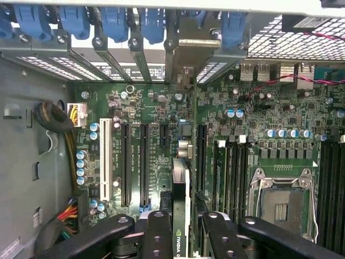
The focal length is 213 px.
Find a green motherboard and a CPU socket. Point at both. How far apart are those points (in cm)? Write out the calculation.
Green motherboard: pixel (135, 108), depth ≈ 22.9 cm
CPU socket: pixel (283, 205), depth ≈ 24.1 cm
Difference across the image ≈ 20.0 cm
Depth difference = 24.1 − 22.9 = 1.2 cm
Distance = √(difference across the image² + depth difference²) = √(20.0² + 1.2²) = 20.0 cm
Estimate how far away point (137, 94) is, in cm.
22.9
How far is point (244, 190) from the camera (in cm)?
23.8
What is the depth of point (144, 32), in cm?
11.0
